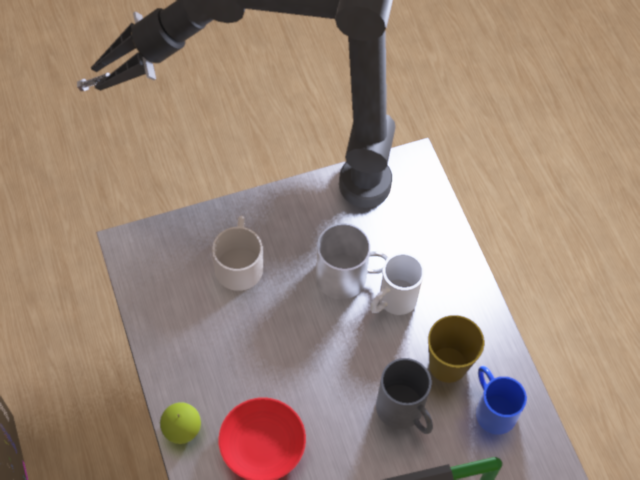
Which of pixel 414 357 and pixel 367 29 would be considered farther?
pixel 414 357

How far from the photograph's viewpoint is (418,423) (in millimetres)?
1800

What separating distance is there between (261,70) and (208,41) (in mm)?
176

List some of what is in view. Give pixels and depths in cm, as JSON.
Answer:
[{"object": "mug", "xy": [402, 276], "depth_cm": 194.0}]

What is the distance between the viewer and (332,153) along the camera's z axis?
2932 millimetres

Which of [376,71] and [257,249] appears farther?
[257,249]

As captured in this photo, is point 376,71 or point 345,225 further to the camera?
point 345,225

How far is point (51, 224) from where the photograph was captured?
110.56 inches

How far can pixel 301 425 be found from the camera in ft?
5.884

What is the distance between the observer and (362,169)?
192.4 cm

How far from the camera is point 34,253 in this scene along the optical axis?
276.8 cm

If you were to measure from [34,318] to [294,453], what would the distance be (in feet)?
3.653

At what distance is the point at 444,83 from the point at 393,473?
59.24 inches

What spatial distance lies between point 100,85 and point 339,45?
1.306m

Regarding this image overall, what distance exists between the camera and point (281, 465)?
1.783 metres

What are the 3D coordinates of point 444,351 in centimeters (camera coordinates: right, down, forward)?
(20.9, 18.7, 189.0)

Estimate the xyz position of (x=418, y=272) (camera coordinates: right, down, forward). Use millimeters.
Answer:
(165, 55, 1888)

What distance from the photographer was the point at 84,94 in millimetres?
2999
